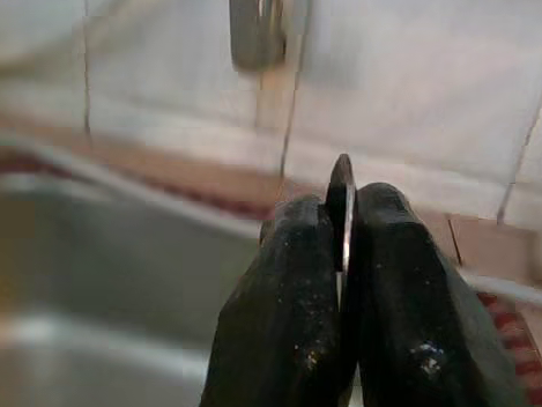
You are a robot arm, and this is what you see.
How far away does the point at (418,157) sit from the point where this was shot?
Answer:
~38.6 centimeters
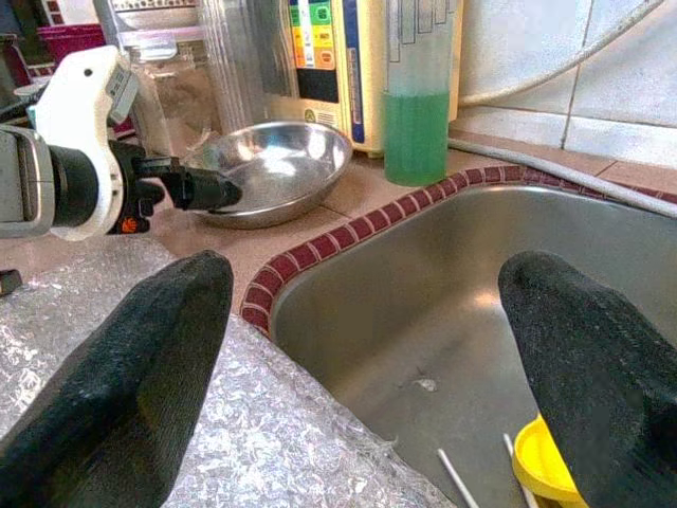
How far away does the point at (119,159) sit from the point where this was shot?
Answer:
~26.0 centimeters
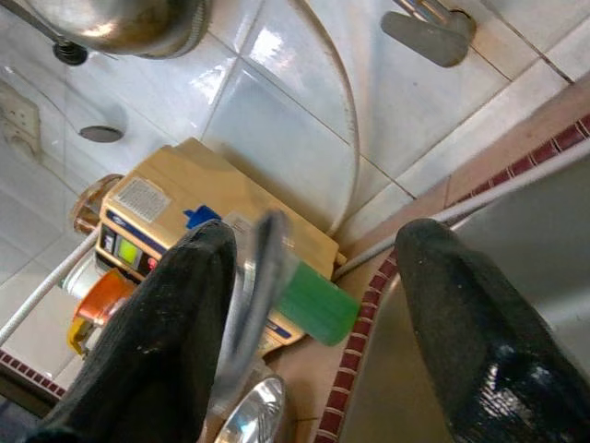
How far away does the point at (351,382) sit from the point where this was shot?
Answer:
~33.1 centimeters
